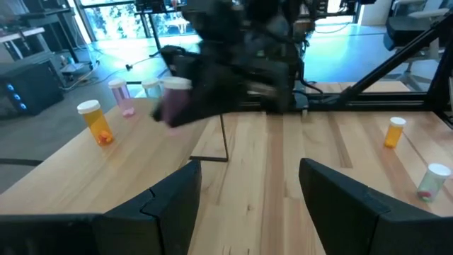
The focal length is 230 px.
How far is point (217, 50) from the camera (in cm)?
25.0
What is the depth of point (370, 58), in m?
3.053
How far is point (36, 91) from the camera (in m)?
2.729
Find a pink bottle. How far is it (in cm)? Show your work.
Location: (117, 84)
Endpoints: (115, 79), (132, 114)
Span in the image = √((132 − 115)² + (114 − 79)²) = 39 px
Actual span ≈ 6.5 cm
Depth = focal length × actual span / span in the image = 230 × 6.5 / 39 = 38.3 cm
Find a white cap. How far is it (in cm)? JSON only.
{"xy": [90, 105], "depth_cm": 31.9}
